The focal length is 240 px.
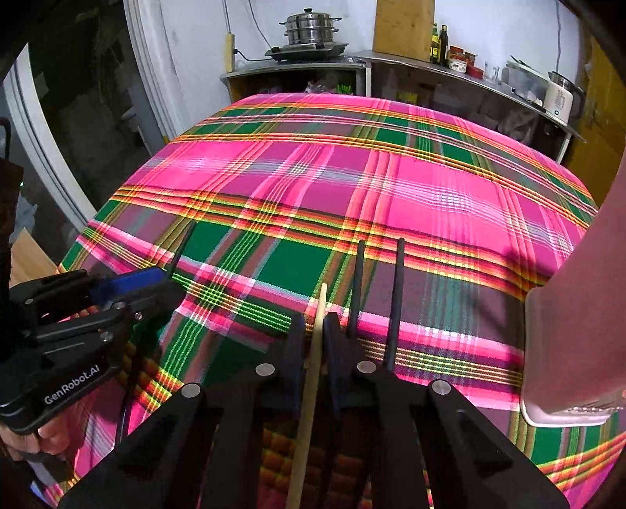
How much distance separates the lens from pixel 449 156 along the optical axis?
0.22 m

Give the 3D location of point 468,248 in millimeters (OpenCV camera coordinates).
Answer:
(111, -11, 145)

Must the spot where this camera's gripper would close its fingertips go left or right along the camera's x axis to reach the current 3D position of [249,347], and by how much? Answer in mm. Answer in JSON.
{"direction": "left", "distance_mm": 35}

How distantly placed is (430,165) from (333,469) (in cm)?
25.6

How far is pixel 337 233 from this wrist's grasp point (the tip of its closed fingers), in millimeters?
69

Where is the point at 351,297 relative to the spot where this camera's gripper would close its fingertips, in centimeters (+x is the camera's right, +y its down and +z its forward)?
(2.2, -1.7, 0.6)

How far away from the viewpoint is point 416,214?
0.549ft

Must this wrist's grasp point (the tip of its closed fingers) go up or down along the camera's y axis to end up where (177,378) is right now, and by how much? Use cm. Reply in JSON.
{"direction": "down", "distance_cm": 3.0}

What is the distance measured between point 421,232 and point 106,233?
12.25 inches

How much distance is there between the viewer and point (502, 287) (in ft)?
0.41

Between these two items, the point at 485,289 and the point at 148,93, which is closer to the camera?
the point at 485,289

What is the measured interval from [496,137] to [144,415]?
21.58 inches

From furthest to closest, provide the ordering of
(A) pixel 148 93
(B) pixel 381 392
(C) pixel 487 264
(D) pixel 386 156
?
(A) pixel 148 93 > (D) pixel 386 156 > (C) pixel 487 264 > (B) pixel 381 392

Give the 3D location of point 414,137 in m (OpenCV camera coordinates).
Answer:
(0.125, -0.154, 0.246)

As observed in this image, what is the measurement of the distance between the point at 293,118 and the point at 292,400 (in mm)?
350

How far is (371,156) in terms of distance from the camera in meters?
0.22

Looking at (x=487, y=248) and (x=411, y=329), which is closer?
(x=411, y=329)

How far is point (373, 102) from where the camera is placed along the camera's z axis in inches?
13.53

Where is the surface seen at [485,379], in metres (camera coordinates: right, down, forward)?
(0.095, 0.064, 0.095)

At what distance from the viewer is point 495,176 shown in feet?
0.65

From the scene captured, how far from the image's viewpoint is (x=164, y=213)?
7.80 inches

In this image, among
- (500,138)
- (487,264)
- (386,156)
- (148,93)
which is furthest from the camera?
(148,93)

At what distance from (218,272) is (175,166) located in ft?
0.65

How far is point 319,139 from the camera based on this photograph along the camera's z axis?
0.25m

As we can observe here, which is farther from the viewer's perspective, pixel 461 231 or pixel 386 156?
pixel 386 156

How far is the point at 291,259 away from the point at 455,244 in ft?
0.38

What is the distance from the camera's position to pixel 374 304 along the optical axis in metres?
0.13
